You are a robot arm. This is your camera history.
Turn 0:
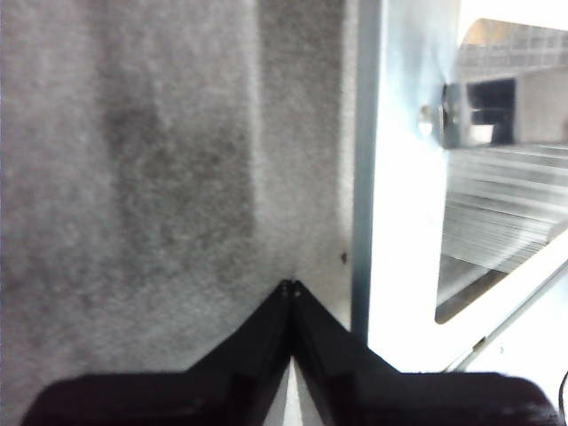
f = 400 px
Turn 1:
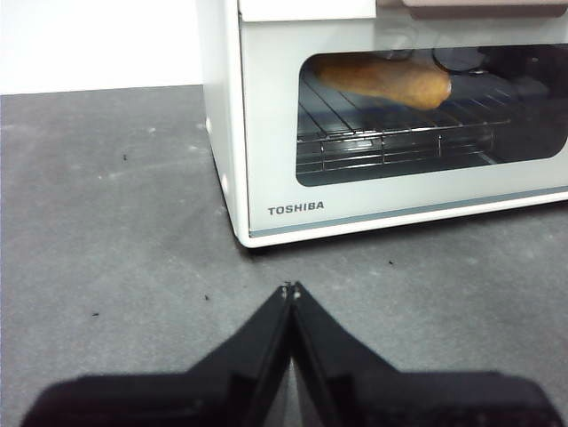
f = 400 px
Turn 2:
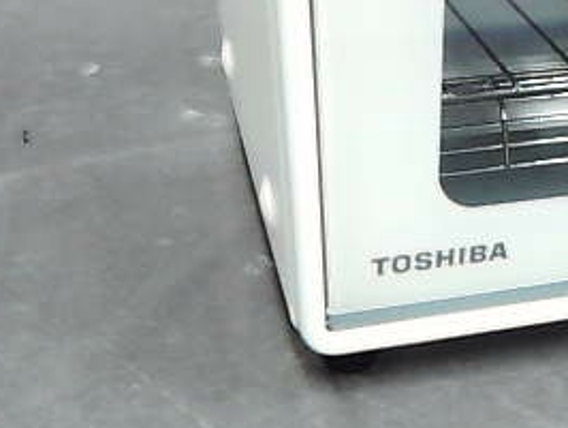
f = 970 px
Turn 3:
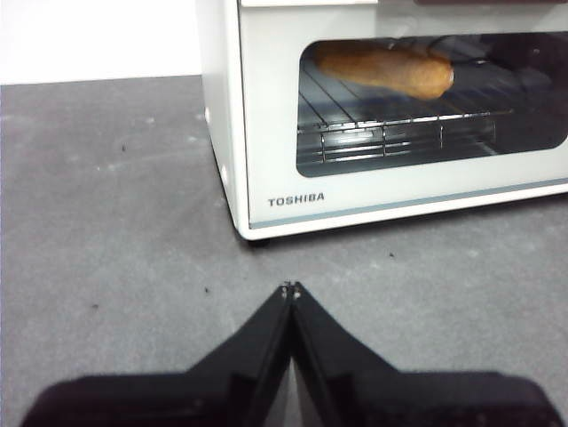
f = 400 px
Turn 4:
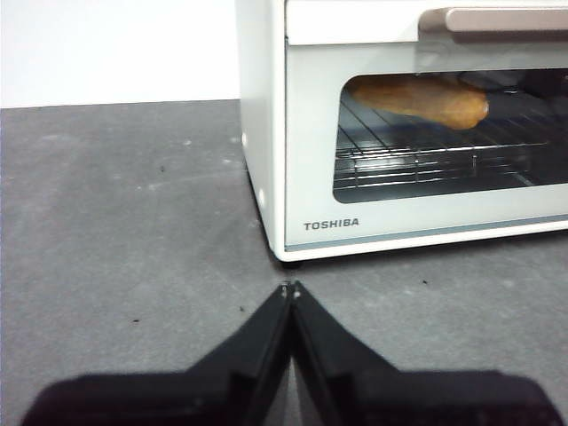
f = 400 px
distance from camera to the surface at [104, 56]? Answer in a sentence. It's 66.1 centimeters away.
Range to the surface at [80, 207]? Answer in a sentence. It's 40.9 centimeters away.
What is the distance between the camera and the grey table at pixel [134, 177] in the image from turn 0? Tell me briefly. Depth: 9.4 centimeters.
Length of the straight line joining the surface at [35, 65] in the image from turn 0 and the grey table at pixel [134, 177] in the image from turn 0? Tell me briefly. 2.9 centimeters or so.
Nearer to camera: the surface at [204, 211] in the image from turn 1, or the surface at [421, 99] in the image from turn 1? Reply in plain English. Going with the surface at [421, 99] in the image from turn 1.
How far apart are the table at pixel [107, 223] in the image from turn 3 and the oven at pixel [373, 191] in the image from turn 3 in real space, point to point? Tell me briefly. 22.4 centimeters
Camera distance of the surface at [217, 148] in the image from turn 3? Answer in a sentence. It's about 35.8 centimeters away.
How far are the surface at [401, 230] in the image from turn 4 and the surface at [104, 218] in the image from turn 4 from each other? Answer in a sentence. That's roughly 27.6 centimeters.
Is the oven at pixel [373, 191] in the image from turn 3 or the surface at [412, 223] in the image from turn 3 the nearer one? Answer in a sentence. The oven at pixel [373, 191] in the image from turn 3 is nearer.
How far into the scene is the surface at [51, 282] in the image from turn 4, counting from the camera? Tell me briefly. 31.3 centimeters or so.
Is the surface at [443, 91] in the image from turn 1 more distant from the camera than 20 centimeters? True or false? true
